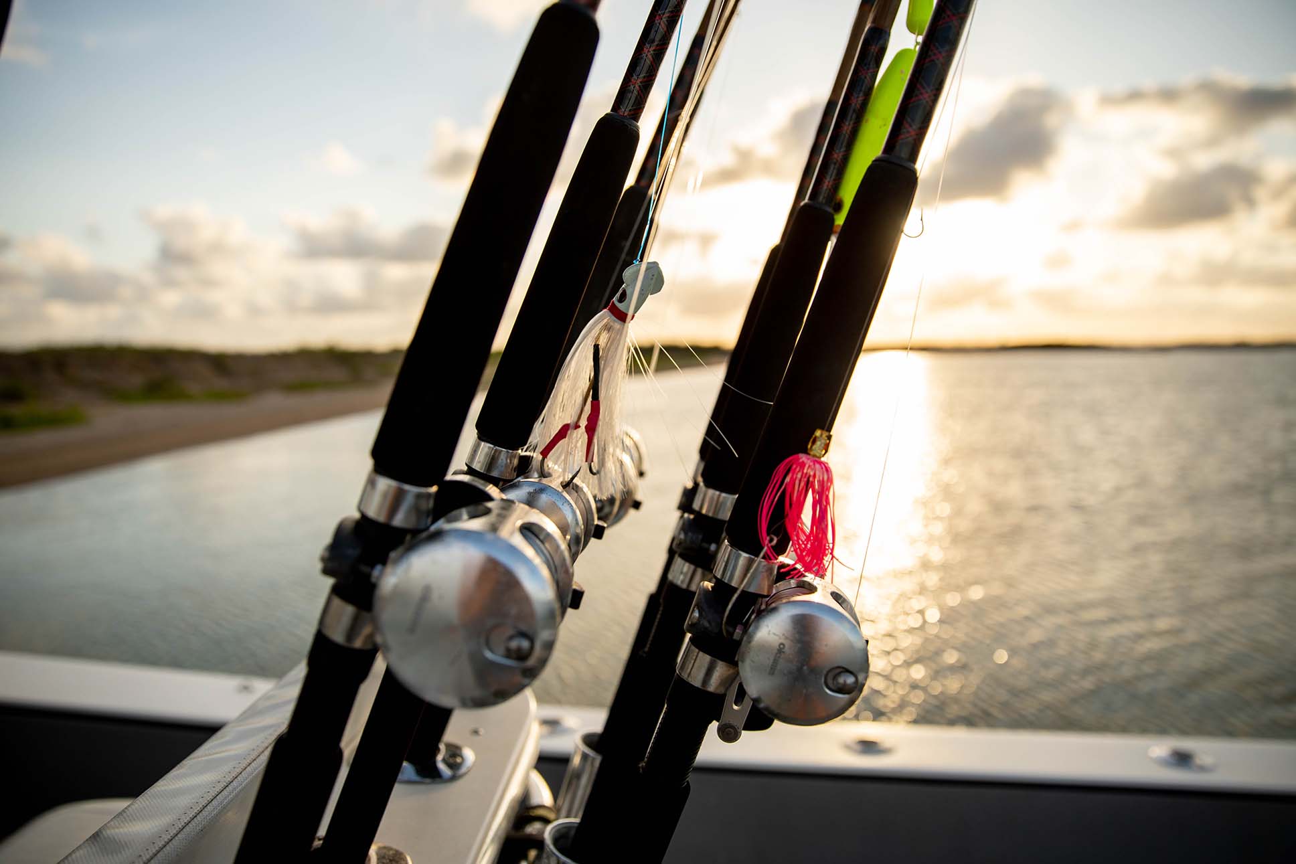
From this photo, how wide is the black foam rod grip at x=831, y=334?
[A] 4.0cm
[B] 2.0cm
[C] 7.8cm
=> A
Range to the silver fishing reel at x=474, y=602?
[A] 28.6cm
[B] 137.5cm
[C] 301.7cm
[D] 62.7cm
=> D
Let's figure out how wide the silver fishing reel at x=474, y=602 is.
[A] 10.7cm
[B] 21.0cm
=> A
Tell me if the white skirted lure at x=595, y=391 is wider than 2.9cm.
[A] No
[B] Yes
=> B
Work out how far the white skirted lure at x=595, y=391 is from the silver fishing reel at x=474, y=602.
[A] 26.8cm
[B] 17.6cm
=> A
